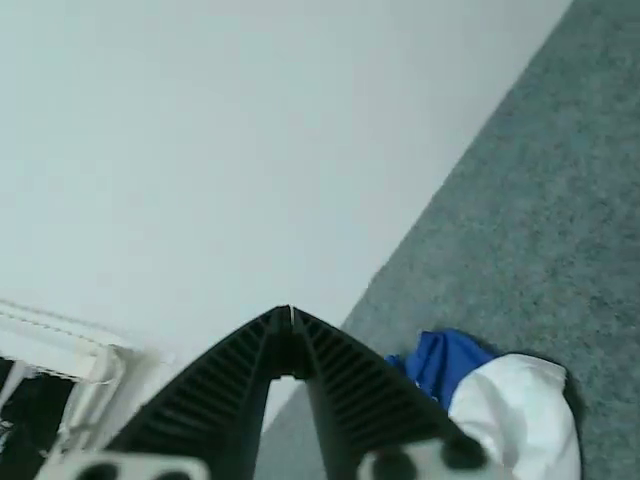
Give me the range from the camera to the white ledge at column 49, row 334. Give it in m.
Roughly 0.542 meters
So how far away from us is the surface at column 263, row 363 in this picture, in m?
Roughly 0.109 meters
How far away does the surface at column 484, row 311 sit from the point where this was shot, in m?
Roughly 0.447 meters
Okay, the surface at column 426, row 368 versus the surface at column 521, row 406: which one's closer to the camera?
The surface at column 521, row 406
Please estimate how far the white ledge at column 49, row 334 lies from the surface at column 263, row 363. Give it in m.
Roughly 0.537 meters
Can you tell if the surface at column 42, row 152 is more than 0.2 meters away from the camera? (yes/no)
Yes
Compute the depth of the surface at column 19, row 114 in camera coordinates. Give it in m.
Roughly 0.437 meters
